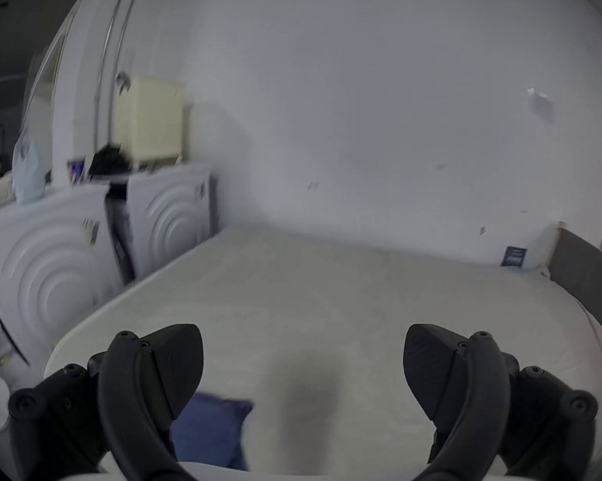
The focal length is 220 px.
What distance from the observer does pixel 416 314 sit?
643mm

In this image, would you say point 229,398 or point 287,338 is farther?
point 287,338

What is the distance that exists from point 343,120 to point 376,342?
981 millimetres

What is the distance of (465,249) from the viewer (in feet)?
3.36

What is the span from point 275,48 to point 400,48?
0.67m

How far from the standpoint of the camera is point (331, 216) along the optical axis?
1191 mm

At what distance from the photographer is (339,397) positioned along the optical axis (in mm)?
392

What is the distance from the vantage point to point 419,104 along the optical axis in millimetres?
839

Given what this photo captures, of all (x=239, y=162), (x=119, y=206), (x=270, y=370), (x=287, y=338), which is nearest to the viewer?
(x=270, y=370)

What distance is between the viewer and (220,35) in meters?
0.93

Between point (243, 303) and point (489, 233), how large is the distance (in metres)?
1.29

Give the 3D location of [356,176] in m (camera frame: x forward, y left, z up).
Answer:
(1.074, -0.285, 0.325)

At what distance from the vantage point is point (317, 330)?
0.57 metres

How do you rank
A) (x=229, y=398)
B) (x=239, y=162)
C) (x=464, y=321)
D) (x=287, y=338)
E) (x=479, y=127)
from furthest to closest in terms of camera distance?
(x=239, y=162) > (x=479, y=127) > (x=464, y=321) > (x=287, y=338) > (x=229, y=398)

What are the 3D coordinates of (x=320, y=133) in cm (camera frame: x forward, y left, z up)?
(104.3, -9.9, 54.8)

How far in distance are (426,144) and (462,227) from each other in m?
0.49

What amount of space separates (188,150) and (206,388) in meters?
1.43

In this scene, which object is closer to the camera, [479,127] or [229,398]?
[229,398]

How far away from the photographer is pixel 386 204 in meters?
1.08

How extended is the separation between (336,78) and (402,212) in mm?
775

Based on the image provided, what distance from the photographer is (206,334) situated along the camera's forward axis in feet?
1.68

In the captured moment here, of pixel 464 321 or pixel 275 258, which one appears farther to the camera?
pixel 275 258

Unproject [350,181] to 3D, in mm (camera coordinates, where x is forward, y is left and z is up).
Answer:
(1093, -256, 300)
